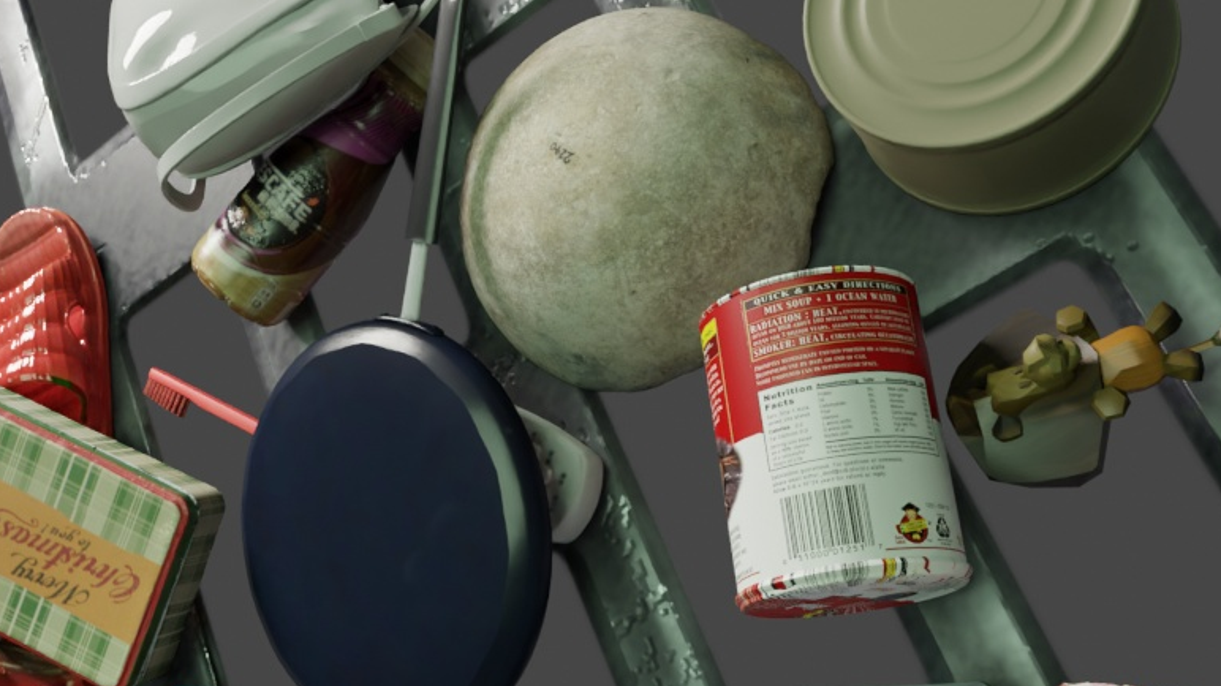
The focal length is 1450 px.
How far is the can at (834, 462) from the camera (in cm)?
55.8
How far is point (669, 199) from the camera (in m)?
0.60
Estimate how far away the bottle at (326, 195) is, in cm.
73.4
